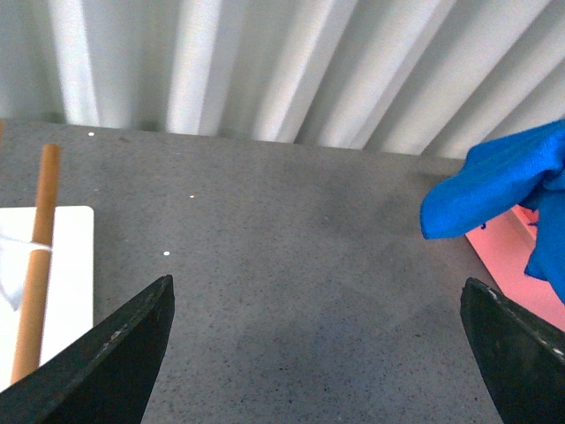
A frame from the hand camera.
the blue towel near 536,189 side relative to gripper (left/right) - Right.
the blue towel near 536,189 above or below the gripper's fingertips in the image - Above.
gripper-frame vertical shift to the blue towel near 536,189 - Down by 7.3 centimetres.
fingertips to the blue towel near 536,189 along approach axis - 22.1 centimetres.
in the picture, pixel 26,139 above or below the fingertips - Above.
